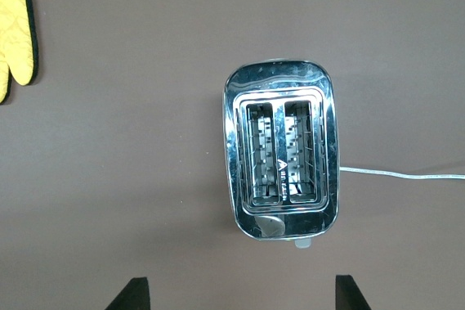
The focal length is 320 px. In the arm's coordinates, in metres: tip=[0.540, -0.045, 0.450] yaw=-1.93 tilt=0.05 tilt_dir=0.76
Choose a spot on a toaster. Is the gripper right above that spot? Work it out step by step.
Toaster: at (280, 159)
Where the gripper would land: (263, 189)
Offset right in the picture ≈ 0.024 m
Offset up in the picture ≈ 0.043 m
Picture right, in the arm's axes = (cos(yaw), sin(yaw)) = (cos(-1.93), sin(-1.93)) = (-0.352, -0.936)
Picture up, in the arm's axes = (-sin(yaw), cos(yaw)) = (0.936, -0.352)
Move = offset right × picture right + offset up × picture up = 0.024 × (-0.352, -0.936) + 0.043 × (0.936, -0.352) = (0.032, -0.038) m
Goal = tip + move = (0.540, -0.045) + (0.032, -0.038) = (0.572, -0.083) m
Distance to move = √(0.032² + (-0.038)²) = 0.050 m
Lined up (within 0.02 m)? 0.050 ≥ 0.02, so no
